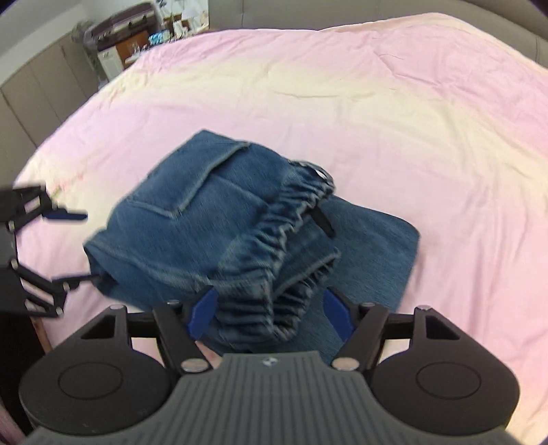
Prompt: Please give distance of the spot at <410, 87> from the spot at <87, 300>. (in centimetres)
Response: 70.1 cm

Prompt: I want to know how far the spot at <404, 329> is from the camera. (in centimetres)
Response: 8.0 cm

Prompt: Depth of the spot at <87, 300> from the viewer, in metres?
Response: 0.280 m

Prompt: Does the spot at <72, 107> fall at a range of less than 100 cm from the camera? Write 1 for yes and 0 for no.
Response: 0

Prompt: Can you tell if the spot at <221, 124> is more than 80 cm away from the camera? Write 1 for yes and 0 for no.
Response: 0

